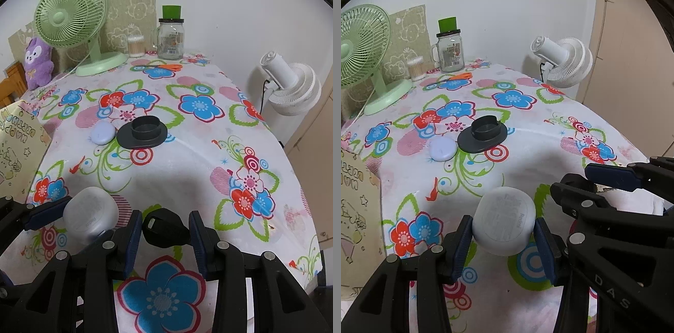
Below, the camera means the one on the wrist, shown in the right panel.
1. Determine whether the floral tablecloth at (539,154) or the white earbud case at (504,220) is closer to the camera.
white earbud case
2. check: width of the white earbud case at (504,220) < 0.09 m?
Yes
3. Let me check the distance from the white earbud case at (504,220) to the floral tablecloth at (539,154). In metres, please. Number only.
0.118
